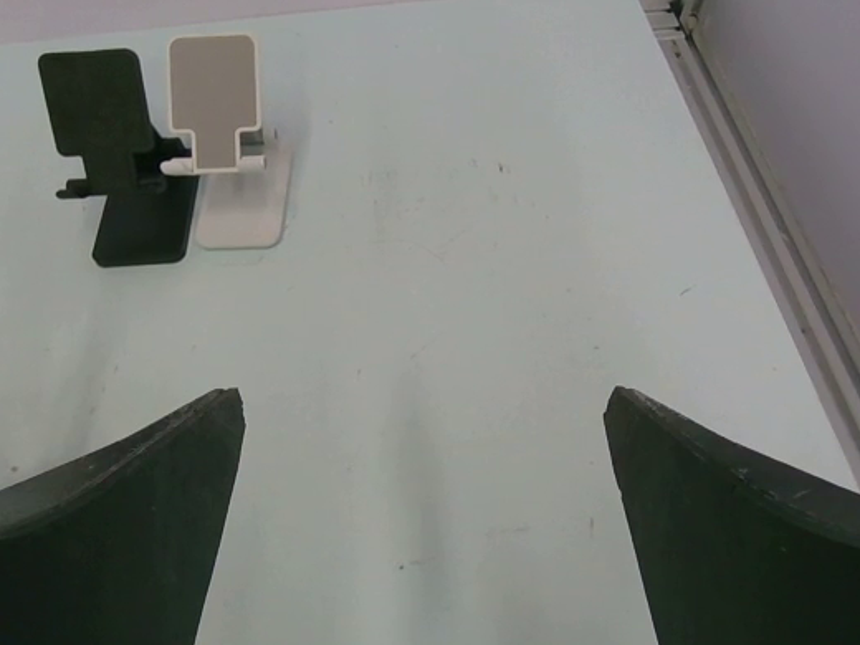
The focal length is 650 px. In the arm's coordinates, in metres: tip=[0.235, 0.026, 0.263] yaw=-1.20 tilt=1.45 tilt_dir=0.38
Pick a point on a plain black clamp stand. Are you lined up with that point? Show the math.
Plain black clamp stand: at (95, 88)
Where the gripper would land if lowered vertically: (452, 599)
Gap right in the picture ~ -0.230 m
Gap up in the picture ~ 0.301 m
Picture right, in the arm's axes = (cos(yaw), sin(yaw)) = (cos(-1.20), sin(-1.20)) = (0.362, -0.932)
Picture up, in the arm's axes = (-sin(yaw), cos(yaw)) = (0.932, 0.362)
Move = gap right * picture right + gap up * picture up = -0.230 * (0.362, -0.932) + 0.301 * (0.932, 0.362) = (0.197, 0.323) m
Goal = tip + move = (0.235, 0.026) + (0.197, 0.323) = (0.432, 0.349) m
Length of the move = sqrt(0.197**2 + 0.323**2) = 0.378 m
Lined up (within 0.02 m)? 0.378 >= 0.02, so no
